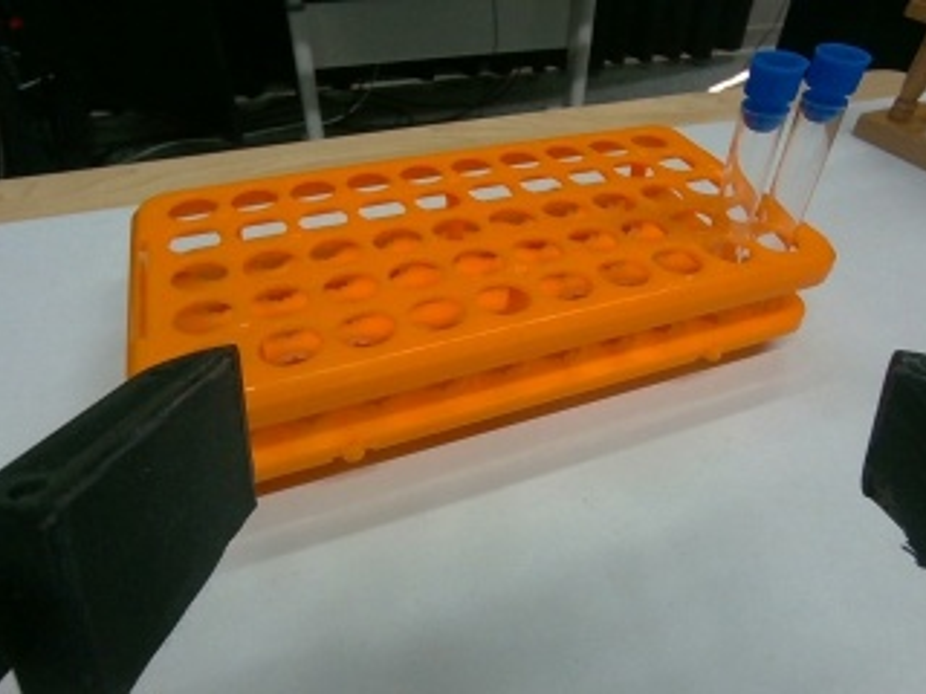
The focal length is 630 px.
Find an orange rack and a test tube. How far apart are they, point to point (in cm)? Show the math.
Orange rack: pixel (441, 290), depth ~ 20.7 cm
Test tube: pixel (776, 65), depth ~ 18.3 cm
Offset across the image ~ 11.9 cm
Depth offset = 20.7 - 18.3 = 2.4 cm
Total distance = sqrt(offset across the image**2 + depth offset**2) = sqrt(11.9**2 + 2.4**2) = 12.1 cm
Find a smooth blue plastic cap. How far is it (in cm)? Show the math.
Pixel: (840, 62)
Edges: (814, 61), (860, 78)
Apparent size = sqrt((860 - 814)**2 + (78 - 61)**2) = 49 px
Actual size ~ 1.5 cm
Distance from the camera = focal length * actual size / apparent size = 630 * 1.5 / 49 = 19.3 cm
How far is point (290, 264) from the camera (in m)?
0.219
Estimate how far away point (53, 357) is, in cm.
24.5
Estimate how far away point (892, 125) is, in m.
0.416
